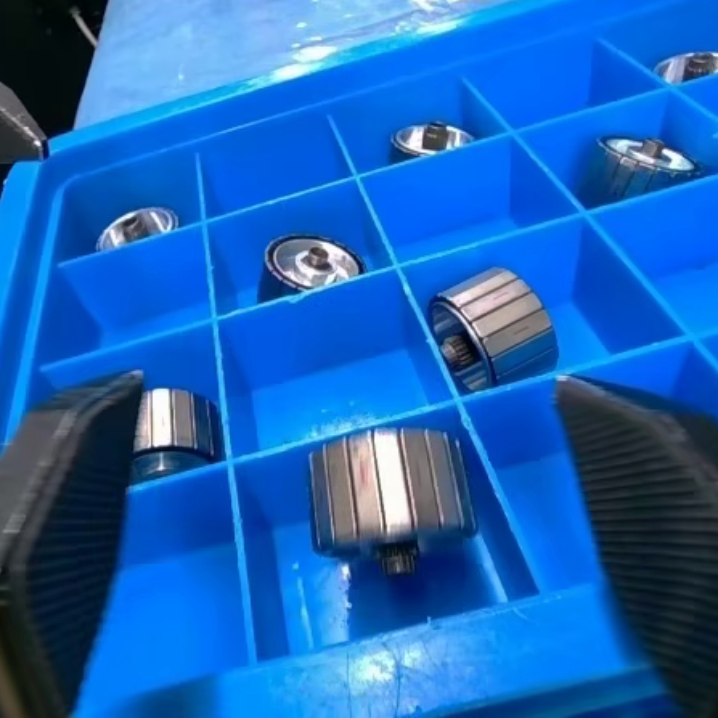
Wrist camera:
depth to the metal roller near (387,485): 13.4 cm.
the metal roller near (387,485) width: 3.4 cm.
